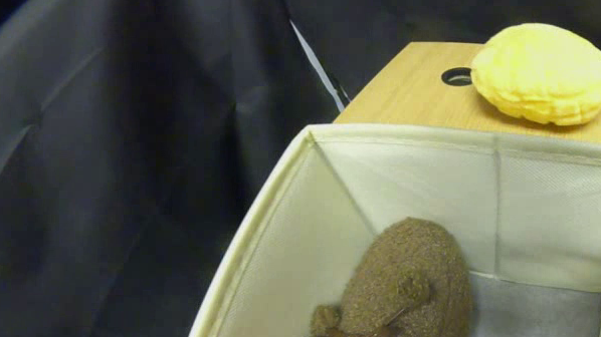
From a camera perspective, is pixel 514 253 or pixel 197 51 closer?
pixel 514 253

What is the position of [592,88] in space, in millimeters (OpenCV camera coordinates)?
(268, -119, 226)

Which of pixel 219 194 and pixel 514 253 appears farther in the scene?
pixel 219 194

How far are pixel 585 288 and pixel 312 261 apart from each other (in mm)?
201

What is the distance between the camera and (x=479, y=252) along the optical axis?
0.616ft

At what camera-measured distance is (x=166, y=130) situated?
0.70 m

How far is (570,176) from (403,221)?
0.360ft

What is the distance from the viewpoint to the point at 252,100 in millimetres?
811

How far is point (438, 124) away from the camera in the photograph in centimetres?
38.7

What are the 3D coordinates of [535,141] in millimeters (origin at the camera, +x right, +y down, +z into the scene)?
(87, -18, 105)

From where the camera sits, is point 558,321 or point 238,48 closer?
point 558,321

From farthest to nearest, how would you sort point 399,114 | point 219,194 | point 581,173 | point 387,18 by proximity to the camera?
point 219,194 > point 387,18 > point 399,114 > point 581,173

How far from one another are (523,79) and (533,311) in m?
0.25

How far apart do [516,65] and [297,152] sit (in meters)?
0.26

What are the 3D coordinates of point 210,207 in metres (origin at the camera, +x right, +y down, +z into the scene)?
(-0.224, 0.097, 0.795)

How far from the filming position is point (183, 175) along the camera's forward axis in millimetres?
743

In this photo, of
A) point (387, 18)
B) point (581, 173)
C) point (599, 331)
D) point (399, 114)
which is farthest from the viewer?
point (387, 18)

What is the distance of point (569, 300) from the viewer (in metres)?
0.16

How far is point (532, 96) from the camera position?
264mm

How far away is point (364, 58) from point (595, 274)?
0.82 metres

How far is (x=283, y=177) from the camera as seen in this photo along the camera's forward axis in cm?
16.7

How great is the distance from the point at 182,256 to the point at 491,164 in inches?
29.99

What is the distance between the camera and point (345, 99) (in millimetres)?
1037
